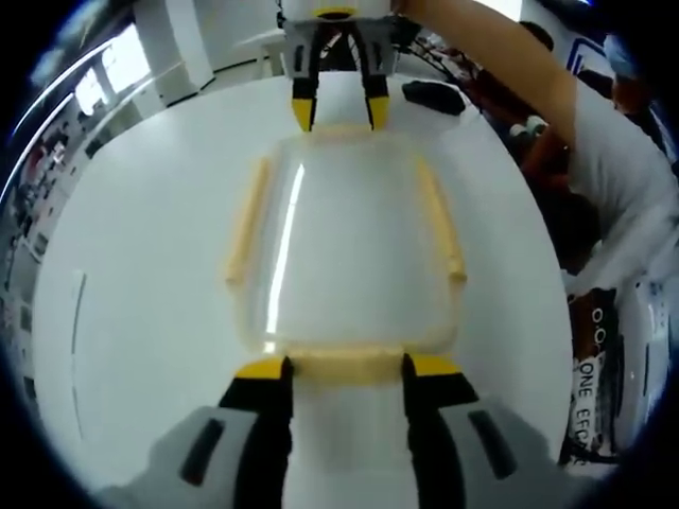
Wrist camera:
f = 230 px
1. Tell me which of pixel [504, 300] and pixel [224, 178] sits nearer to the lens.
pixel [504, 300]
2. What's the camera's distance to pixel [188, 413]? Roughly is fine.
about 97 mm
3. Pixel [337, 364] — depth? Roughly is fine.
about 111 mm
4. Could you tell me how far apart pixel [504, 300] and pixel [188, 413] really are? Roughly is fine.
about 242 mm
